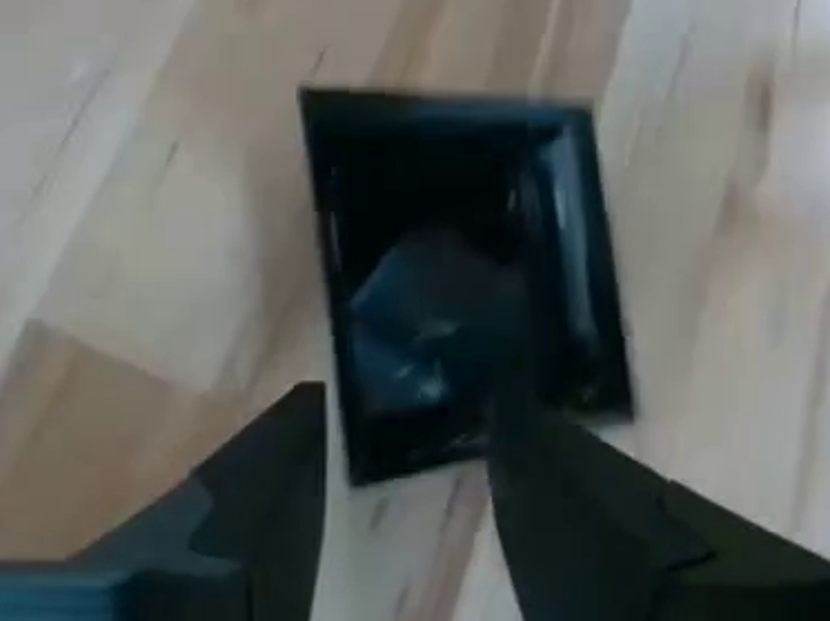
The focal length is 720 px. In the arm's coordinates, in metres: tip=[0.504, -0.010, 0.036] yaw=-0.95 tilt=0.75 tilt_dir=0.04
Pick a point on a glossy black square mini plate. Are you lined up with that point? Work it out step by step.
Glossy black square mini plate: at (466, 286)
Going straight down, the gripper lands at: (388, 427)
Error right in the picture ≈ 0.014 m
Error up in the picture ≈ 0.025 m
Picture right, in the arm's axes = (cos(yaw), sin(yaw)) = (cos(-0.95), sin(-0.95)) = (0.582, -0.813)
Picture up, in the arm's axes = (-sin(yaw), cos(yaw)) = (0.813, 0.582)
Move = error right * picture right + error up * picture up = 0.014 * (0.582, -0.813) + 0.025 * (0.813, 0.582) = (0.028, 0.003) m
New position = tip + move = (0.504, -0.010) + (0.028, 0.003) = (0.532, -0.007) m
Distance to move = sqrt(0.028^2 + 0.003^2) = 0.028 m
Lined up (within 0.02 m)? 0.028 >= 0.02, so no
